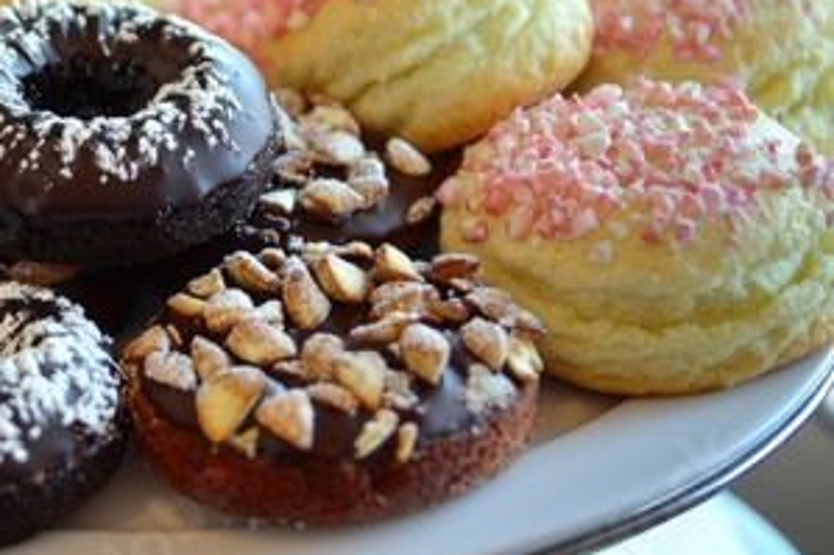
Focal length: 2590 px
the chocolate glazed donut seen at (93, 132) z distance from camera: 54.2 cm
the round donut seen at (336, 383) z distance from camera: 51.6 cm
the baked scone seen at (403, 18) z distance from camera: 60.3 cm
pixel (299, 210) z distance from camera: 57.2 cm
